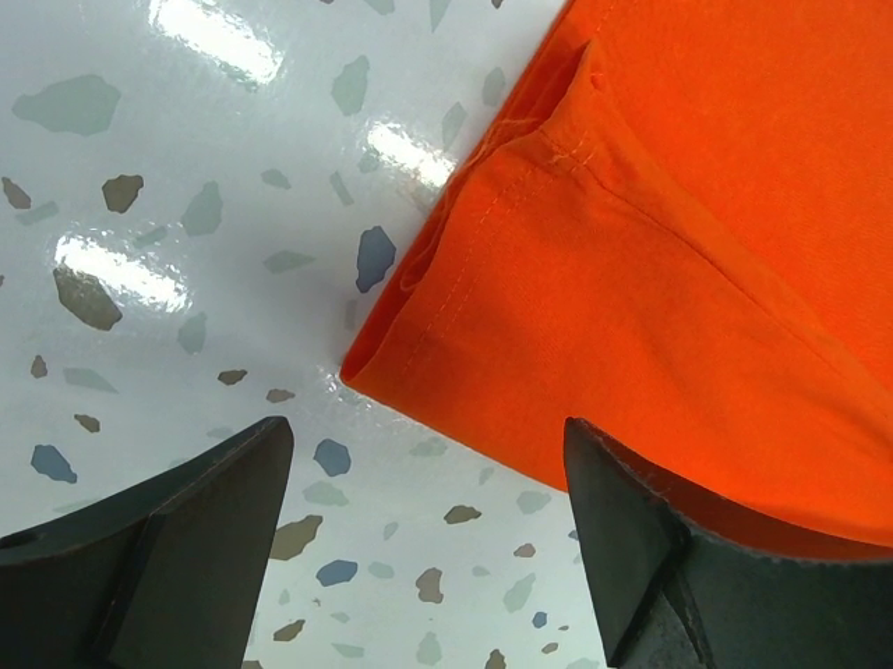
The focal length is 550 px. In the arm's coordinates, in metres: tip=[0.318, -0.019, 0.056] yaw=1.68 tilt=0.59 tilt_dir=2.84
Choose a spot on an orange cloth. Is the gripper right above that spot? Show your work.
Orange cloth: pixel (656, 254)
Going straight down, the gripper lands at: (398, 374)
Error right in the image ≈ 0.100 m
Error up in the image ≈ 0.037 m
Image right, in the arm's axes = (cos(yaw), sin(yaw)) = (cos(1.68), sin(1.68)) = (-0.109, 0.994)
Image up, in the arm's axes = (-sin(yaw), cos(yaw)) = (-0.994, -0.109)
Move = error right · image right + error up · image up = 0.100 · (-0.109, 0.994) + 0.037 · (-0.994, -0.109) = (-0.048, 0.095) m
Target = tip + move = (0.318, -0.019) + (-0.048, 0.095) = (0.270, 0.076) m
Distance to move = √((-0.048)² + 0.095²) = 0.106 m
Lined up (within 0.02 m)? 0.106 ≥ 0.02, so no
